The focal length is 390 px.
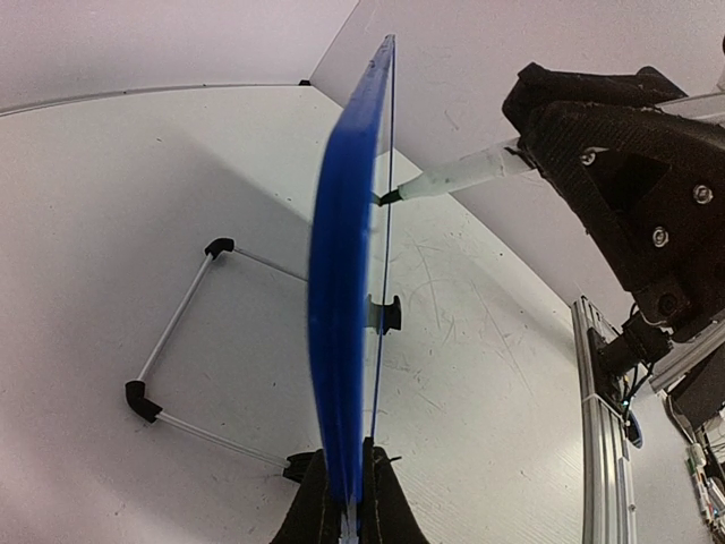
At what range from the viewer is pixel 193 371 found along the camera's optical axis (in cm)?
22.3

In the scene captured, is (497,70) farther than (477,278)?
Yes

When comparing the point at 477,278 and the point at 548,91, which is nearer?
the point at 548,91

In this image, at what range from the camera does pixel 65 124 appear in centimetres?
29.6

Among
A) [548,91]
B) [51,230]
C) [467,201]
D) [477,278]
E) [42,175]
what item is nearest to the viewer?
[548,91]

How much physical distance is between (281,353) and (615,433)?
496 mm

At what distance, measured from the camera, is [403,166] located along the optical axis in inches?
27.49

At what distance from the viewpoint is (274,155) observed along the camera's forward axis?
0.472 m

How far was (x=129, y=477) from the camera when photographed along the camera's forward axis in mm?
156

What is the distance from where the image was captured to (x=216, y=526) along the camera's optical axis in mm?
163

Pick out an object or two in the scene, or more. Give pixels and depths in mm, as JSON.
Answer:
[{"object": "metal rail", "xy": [600, 419], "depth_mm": 436}, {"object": "board", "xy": [346, 306], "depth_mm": 45}]

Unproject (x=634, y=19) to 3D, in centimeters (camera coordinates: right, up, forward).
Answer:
(50.8, 44.1, 46.5)

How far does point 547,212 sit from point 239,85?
0.609 m

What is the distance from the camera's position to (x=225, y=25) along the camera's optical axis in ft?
1.546

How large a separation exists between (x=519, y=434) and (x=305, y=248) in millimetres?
288

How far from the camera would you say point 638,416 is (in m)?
0.540

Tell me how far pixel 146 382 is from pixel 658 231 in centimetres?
25.8

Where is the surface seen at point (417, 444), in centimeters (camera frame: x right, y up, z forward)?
(5.0, -13.9, 27.3)
